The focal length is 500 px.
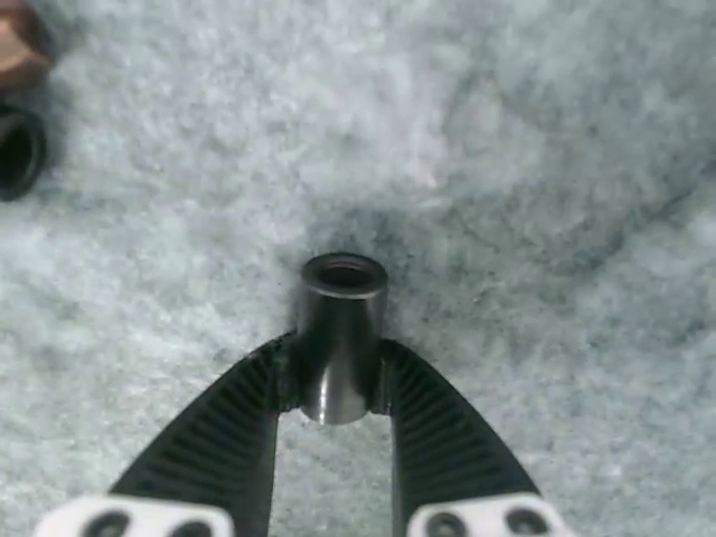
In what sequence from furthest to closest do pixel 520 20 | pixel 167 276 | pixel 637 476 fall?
pixel 637 476 > pixel 167 276 > pixel 520 20

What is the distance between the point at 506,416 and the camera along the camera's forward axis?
12.6 cm

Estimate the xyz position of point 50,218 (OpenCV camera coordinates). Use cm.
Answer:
(-6.8, -1.1, 10.7)

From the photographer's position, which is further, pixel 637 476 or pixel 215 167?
pixel 637 476

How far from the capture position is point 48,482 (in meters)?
0.140

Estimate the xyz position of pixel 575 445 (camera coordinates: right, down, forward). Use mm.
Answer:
(52, 45, 130)

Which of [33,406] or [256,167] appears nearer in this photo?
[256,167]

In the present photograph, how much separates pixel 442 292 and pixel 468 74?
0.046 metres

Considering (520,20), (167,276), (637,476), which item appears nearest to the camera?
(520,20)

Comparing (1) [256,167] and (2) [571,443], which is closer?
(1) [256,167]

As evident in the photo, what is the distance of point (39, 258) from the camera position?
11.1 centimetres

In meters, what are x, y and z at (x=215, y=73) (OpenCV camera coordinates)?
(-0.029, -0.037, 0.094)

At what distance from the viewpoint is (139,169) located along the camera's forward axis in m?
0.102

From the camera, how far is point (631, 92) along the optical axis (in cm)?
9.4

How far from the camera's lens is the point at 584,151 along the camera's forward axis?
99mm

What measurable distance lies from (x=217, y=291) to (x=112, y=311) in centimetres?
2.5

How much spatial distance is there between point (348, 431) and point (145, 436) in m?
0.053

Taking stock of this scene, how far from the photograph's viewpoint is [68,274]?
112 mm

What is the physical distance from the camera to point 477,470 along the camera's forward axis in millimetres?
85

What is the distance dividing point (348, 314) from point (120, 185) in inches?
2.14

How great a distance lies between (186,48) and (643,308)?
108 mm

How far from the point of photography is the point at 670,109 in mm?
95

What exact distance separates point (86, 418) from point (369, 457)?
0.074m
